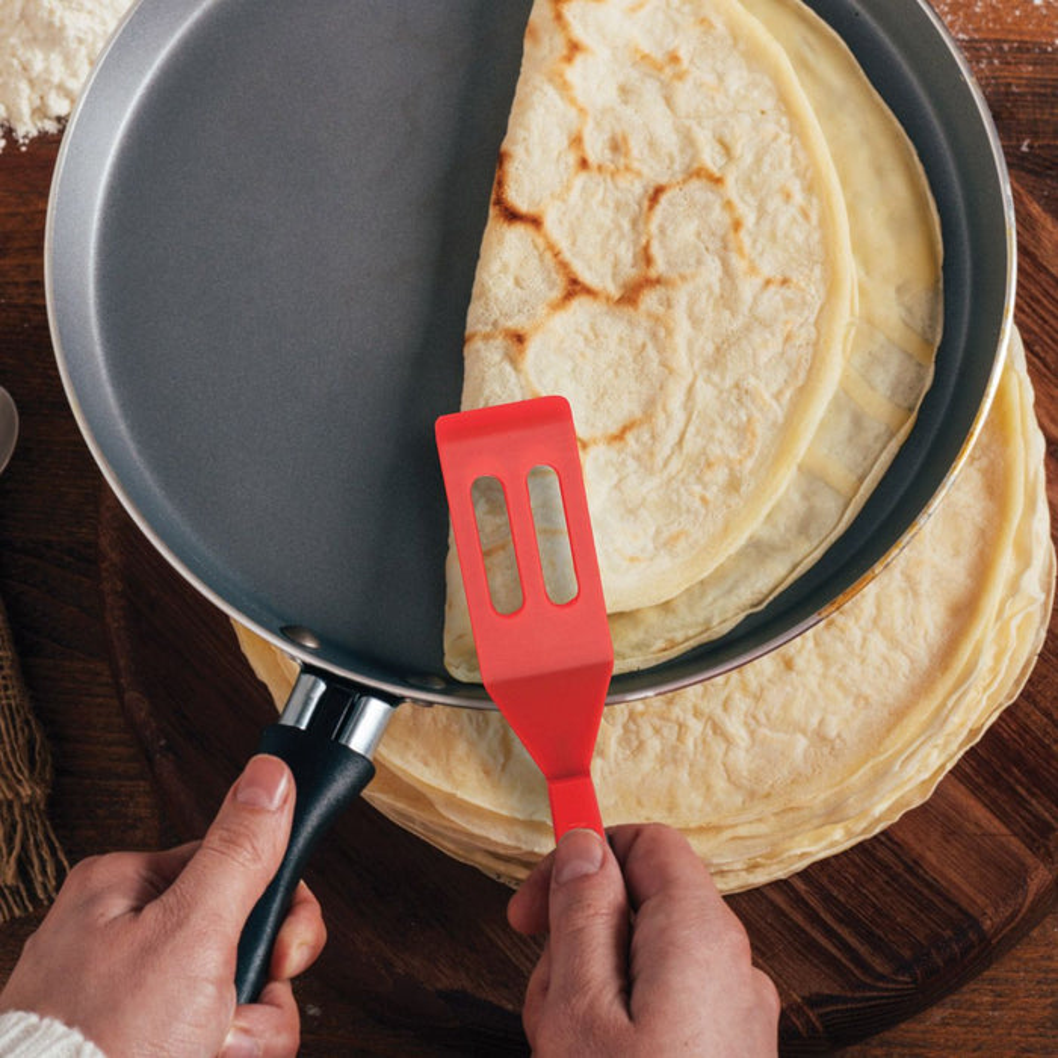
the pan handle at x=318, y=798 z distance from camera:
51.1 centimeters
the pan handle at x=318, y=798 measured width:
3.1 centimeters
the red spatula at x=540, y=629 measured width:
4.2 centimeters
